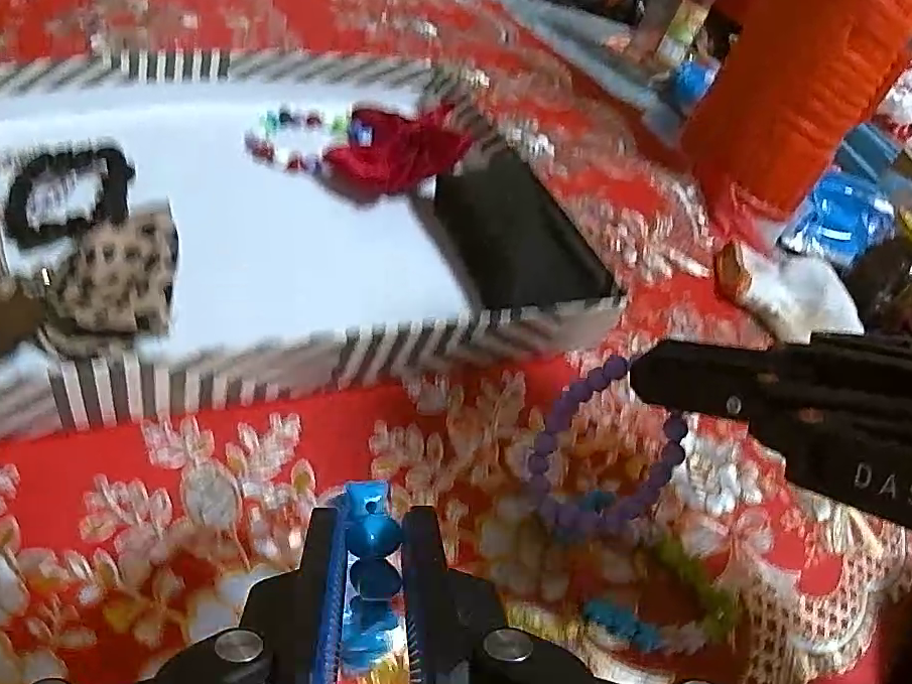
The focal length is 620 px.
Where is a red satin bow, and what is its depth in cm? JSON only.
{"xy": [406, 151], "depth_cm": 33.4}
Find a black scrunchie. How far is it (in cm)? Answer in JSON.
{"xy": [110, 164], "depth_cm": 28.1}
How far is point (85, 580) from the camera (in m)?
0.177
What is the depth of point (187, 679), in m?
0.073
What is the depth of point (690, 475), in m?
0.272
